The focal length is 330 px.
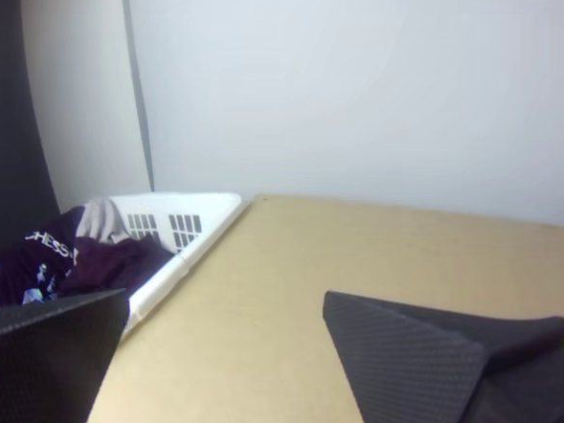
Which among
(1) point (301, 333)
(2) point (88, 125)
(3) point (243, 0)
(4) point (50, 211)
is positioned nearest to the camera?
(1) point (301, 333)

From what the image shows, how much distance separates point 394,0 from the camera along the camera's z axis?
0.526 m

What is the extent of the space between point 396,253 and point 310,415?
273mm

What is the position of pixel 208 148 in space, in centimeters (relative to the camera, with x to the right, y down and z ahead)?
(-18.0, -15.7, 79.5)

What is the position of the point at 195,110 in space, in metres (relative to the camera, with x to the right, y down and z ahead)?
(-0.205, -0.250, 0.764)

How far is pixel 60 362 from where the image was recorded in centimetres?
5.6

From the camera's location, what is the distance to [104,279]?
0.584 meters

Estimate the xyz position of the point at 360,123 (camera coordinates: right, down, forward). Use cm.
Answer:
(16.7, -17.9, 65.7)

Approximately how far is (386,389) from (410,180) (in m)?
0.653

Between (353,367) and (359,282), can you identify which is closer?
(353,367)

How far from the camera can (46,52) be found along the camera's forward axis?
2.727ft

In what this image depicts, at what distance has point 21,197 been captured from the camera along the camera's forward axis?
93.4 cm

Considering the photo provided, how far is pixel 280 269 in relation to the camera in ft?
1.372

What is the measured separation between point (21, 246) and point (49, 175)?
0.720 m

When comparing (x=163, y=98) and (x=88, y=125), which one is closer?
(x=163, y=98)

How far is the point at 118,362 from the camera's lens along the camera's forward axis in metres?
0.269

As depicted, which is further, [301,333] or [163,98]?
[163,98]

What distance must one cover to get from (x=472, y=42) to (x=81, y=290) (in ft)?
3.035

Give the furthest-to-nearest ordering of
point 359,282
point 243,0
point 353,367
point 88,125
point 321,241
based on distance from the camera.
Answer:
point 88,125 → point 243,0 → point 321,241 → point 359,282 → point 353,367

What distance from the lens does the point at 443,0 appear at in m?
0.492

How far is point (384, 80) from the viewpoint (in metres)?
0.603

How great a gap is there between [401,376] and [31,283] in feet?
2.220

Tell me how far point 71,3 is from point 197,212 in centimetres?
83.0
